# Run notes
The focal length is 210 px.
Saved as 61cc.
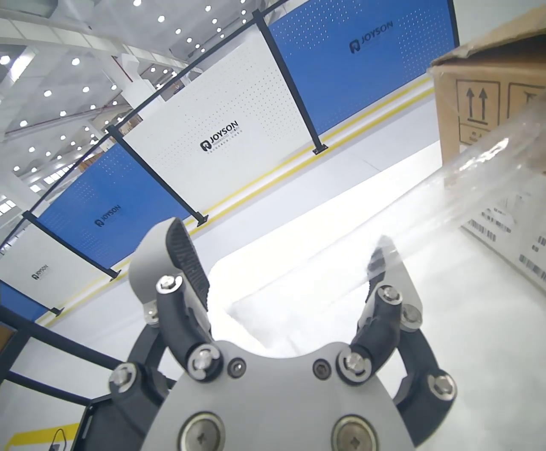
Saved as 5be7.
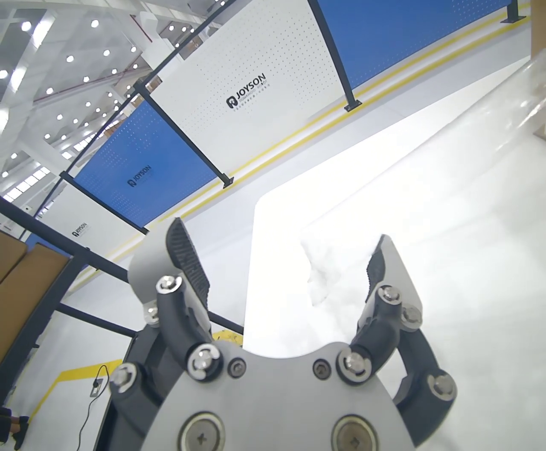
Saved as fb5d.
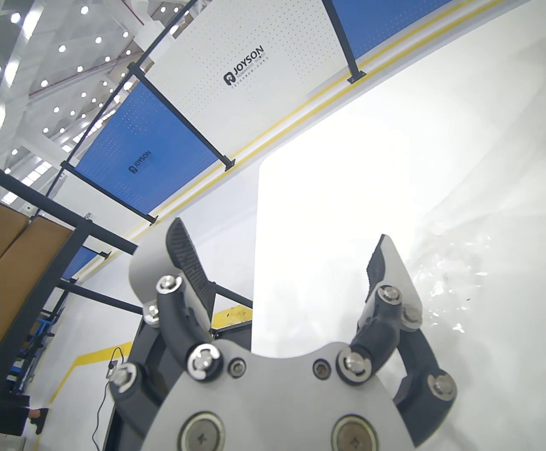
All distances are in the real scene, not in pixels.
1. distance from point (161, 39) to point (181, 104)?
It comes to 47 cm.
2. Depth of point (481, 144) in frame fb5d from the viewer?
Estimated at 17 cm.
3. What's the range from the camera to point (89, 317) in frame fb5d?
About 208 cm from the camera.
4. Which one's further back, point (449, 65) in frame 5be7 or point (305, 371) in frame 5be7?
Point (449, 65) in frame 5be7 is further away.
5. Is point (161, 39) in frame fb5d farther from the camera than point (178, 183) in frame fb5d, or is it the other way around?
Point (178, 183) in frame fb5d is further away.
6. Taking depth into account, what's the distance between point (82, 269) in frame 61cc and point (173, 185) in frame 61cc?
Around 164 cm.
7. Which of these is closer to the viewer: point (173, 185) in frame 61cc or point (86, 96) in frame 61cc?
Point (173, 185) in frame 61cc, it seems.
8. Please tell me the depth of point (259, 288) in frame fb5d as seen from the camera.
Estimated at 23 cm.
